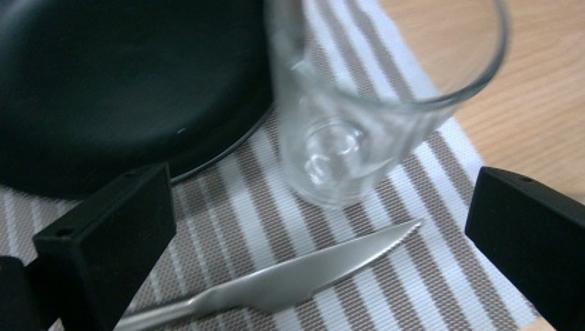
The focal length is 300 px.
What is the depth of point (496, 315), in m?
0.154
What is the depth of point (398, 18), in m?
0.224
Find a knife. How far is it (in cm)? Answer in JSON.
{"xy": [290, 280], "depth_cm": 15.2}
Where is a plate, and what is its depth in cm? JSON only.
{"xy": [117, 83], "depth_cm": 18.8}
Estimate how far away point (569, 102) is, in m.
0.201
